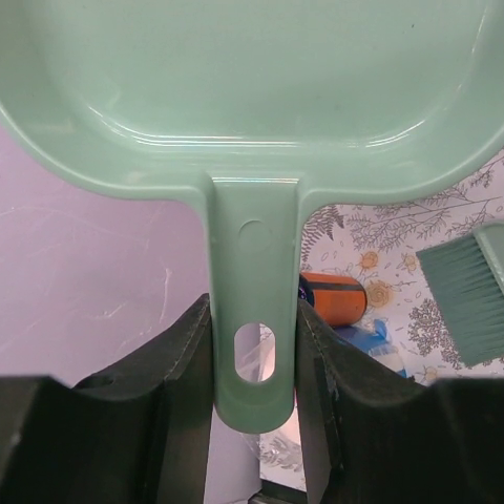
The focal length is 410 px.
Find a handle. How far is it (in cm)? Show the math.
Pixel: (254, 236)
Edge pixels: (211, 306), (295, 306)
Size in the image = 295 - 211 = 84 px
Real size ≈ 2.4 cm
Distance = focal length · real size / size in the image = 410 · 2.4 / 84 = 11.7 cm
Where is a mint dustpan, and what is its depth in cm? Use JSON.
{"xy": [259, 112], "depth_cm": 11.9}
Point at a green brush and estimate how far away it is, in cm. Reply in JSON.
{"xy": [502, 296], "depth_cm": 38.4}
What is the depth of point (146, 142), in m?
0.124
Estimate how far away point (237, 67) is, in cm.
11.3
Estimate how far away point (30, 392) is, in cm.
3.4
